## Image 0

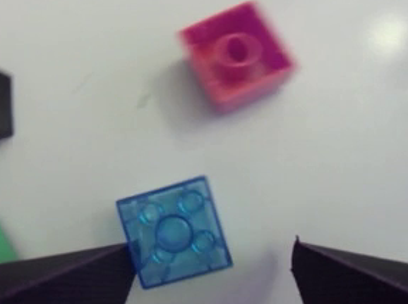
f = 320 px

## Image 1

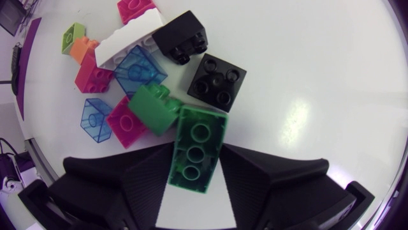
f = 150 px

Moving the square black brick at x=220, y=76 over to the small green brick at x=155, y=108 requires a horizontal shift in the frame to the left.
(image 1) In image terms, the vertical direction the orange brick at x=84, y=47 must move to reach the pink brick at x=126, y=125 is down.
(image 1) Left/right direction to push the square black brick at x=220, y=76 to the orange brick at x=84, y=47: left.
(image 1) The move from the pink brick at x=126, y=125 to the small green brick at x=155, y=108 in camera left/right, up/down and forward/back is 1.2 inches right, 0.5 inches up and 0.6 inches back.
